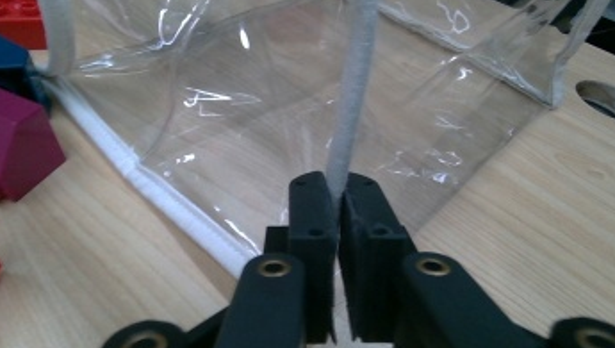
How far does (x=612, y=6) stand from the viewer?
59.68 inches

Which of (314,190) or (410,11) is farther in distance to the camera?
(410,11)

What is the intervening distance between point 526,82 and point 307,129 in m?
0.167

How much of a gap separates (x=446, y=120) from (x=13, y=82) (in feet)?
0.742

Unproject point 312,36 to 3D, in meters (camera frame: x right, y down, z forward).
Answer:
(0.004, -0.097, 0.275)

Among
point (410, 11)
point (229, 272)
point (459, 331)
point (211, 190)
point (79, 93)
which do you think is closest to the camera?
point (459, 331)

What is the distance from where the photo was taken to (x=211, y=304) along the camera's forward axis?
141 mm

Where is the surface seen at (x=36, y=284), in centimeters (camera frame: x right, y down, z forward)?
(-9.7, 4.0, 13.6)

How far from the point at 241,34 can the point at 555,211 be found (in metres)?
0.212

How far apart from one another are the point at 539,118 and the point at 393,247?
0.230m

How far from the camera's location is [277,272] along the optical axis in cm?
7.0

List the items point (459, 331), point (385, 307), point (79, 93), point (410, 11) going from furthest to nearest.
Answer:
point (410, 11) → point (79, 93) → point (385, 307) → point (459, 331)

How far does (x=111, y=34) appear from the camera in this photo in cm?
24.5

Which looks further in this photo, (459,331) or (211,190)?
(211,190)

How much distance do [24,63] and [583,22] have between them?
29.3 centimetres

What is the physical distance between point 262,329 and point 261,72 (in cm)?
20.2

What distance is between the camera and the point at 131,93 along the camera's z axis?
0.688 feet

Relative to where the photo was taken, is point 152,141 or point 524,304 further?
point 152,141

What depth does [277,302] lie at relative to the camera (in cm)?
6.1

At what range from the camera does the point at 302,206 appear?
89 mm

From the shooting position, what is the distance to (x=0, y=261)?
5.48 inches

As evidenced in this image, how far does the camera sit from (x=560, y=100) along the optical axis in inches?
10.35

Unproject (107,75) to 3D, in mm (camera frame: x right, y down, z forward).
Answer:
(-113, -56, 217)
